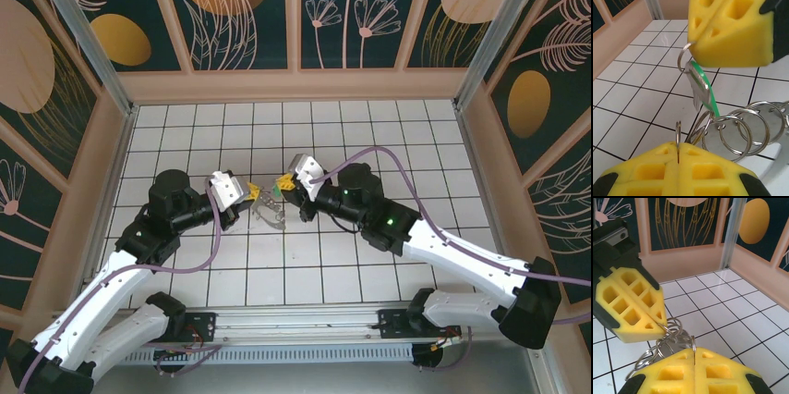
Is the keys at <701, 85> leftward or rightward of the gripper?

right

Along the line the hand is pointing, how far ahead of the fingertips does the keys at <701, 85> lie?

2.3 centimeters

